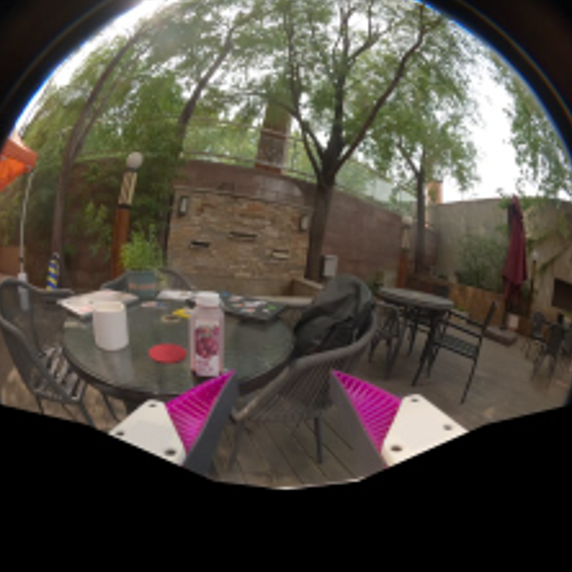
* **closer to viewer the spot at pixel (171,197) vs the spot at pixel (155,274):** The spot at pixel (155,274).
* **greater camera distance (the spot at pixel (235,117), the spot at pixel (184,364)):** The spot at pixel (235,117).
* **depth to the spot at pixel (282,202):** 3.6 metres.
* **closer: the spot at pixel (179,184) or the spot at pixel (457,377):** The spot at pixel (457,377).
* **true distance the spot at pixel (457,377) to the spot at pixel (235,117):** 4.9 metres.
